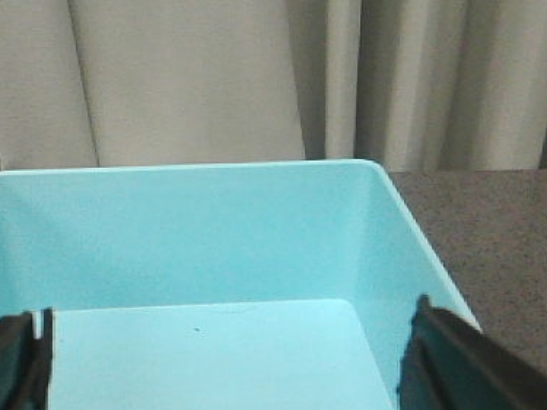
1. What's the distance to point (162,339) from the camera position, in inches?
It's 17.4 in away.
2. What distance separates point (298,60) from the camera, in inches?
About 24.5 in from the camera.
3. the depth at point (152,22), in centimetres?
Point (152,22) sits about 58.6 cm away.
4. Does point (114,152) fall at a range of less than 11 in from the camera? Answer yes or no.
No.
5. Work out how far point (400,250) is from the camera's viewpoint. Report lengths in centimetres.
38.8 cm.
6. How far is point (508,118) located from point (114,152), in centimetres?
That's roughly 35.5 cm.
